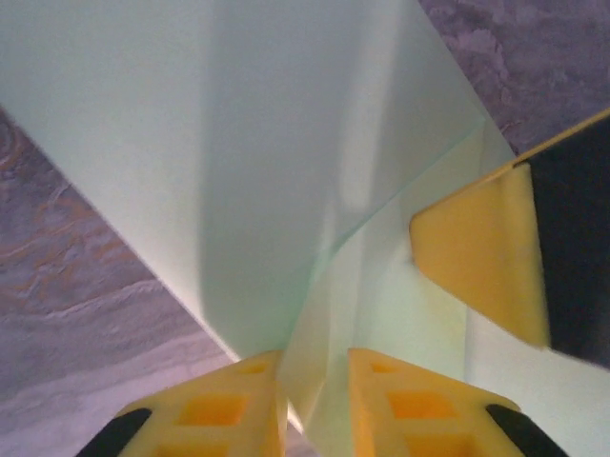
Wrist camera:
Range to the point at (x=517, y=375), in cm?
Roughly 11.5 centimeters
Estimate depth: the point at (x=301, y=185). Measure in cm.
Roughly 9.7 centimeters
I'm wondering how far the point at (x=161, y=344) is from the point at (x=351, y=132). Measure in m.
Roughly 0.072 meters
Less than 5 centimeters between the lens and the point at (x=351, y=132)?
No
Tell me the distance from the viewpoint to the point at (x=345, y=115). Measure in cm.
Roughly 9.9 centimeters
